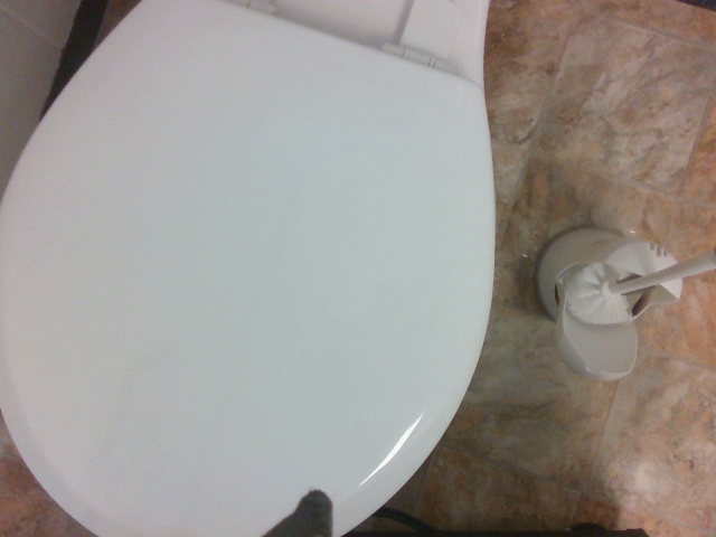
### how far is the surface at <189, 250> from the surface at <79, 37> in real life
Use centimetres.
59.5 cm

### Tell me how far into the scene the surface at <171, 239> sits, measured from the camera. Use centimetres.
38.5 cm

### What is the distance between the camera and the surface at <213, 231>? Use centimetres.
38.4 cm

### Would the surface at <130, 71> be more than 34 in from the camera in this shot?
No

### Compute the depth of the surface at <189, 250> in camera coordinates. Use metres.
0.384 m

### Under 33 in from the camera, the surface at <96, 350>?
Yes

